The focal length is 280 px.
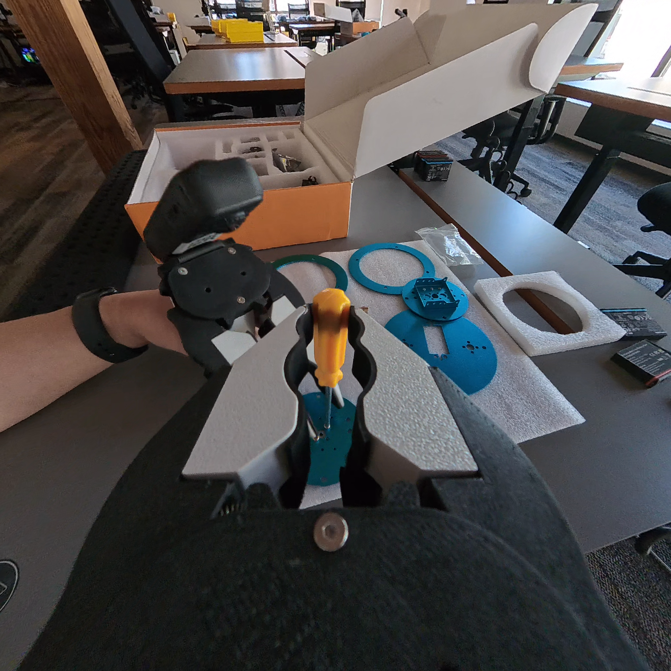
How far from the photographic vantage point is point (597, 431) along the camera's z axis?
24.8cm

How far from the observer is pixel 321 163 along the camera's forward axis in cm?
45.9

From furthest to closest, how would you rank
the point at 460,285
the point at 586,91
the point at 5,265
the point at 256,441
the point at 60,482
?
the point at 5,265 → the point at 586,91 → the point at 460,285 → the point at 60,482 → the point at 256,441

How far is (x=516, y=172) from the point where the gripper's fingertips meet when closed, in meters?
3.137

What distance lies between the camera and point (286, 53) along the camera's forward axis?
1.623 m

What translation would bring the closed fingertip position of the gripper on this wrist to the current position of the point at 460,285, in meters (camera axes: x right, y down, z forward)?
(0.167, -0.054, 0.222)

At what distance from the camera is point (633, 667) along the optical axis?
0.129ft

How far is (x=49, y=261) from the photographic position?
37.0cm

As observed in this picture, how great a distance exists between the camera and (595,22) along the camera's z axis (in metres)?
1.530

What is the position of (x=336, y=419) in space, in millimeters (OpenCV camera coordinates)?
(0, 73, 246)

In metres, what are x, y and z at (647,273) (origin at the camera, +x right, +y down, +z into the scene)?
(1.429, -0.282, 1.289)

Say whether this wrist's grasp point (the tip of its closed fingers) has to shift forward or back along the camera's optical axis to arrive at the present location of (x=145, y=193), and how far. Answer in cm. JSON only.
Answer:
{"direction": "forward", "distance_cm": 23.5}

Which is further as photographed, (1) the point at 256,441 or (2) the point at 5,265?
(2) the point at 5,265

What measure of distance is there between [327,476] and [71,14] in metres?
2.804

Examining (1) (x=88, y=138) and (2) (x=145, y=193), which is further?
(1) (x=88, y=138)

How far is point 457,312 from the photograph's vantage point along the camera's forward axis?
0.335 m

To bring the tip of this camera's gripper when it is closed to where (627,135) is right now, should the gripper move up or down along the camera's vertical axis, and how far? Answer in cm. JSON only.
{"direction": "up", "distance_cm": 65.5}

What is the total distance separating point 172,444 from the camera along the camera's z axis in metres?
0.070

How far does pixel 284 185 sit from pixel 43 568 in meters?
0.484

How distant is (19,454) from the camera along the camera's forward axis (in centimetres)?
23.1

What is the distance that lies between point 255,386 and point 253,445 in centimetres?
2.1

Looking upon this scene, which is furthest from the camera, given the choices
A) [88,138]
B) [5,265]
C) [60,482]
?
[88,138]

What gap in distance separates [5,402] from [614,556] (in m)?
1.309

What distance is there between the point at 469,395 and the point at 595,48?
8.100 ft

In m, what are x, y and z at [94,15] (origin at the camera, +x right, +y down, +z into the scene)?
(-2.808, -3.730, 3.286)

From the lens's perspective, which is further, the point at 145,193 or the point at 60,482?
the point at 145,193

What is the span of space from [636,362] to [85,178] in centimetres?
347.4
